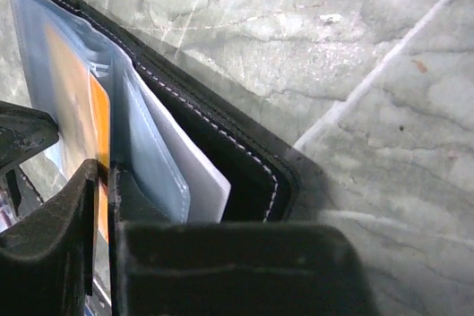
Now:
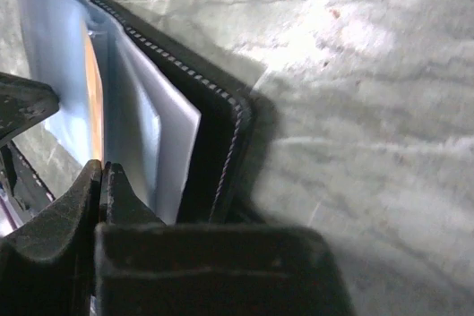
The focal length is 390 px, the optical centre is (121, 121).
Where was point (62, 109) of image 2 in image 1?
[62, 139]
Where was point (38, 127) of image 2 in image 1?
[40, 155]
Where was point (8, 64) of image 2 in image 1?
[9, 82]
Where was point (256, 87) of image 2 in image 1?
[299, 144]
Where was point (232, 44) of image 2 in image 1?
[267, 89]
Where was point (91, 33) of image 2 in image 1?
[94, 65]
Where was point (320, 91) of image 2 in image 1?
[391, 161]
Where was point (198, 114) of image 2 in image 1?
[225, 175]
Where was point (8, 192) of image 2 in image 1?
[12, 210]
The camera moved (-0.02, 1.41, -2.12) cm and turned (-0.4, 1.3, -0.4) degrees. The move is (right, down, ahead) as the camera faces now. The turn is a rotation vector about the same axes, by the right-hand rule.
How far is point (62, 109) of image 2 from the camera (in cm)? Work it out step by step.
In image 1: (62, 139)
Lens distortion: small
Corrected for the turn = (62, 139) rotated by (0.4, -1.3, 0.4) degrees = (53, 136)
Parallax in y = 136 − 109 = 27 px
Pixels from centre = 136 − 121 = 15 px
Depth = (focal length × move down − pixels from centre × move ahead) / parallax = (390 × 1.41 − 15 × (-2.12)) / 27 = (549.9 − (-31.8)) / 27 = 581.7 / 27 = 21.5 cm
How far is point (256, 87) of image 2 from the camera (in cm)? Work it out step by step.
In image 1: (299, 144)
Lens distortion: small
Corrected for the turn = (299, 144) rotated by (0.4, -1.3, 0.4) degrees = (288, 142)
Parallax in y = 142 − 87 = 55 px
Pixels from centre = 142 − 121 = 21 px
Depth = (focal length × move down − pixels from centre × move ahead) / parallax = (390 × 1.41 − 21 × (-2.12)) / 55 = (549.9 − (-44.52)) / 55 = 594.42 / 55 = 10.8 cm
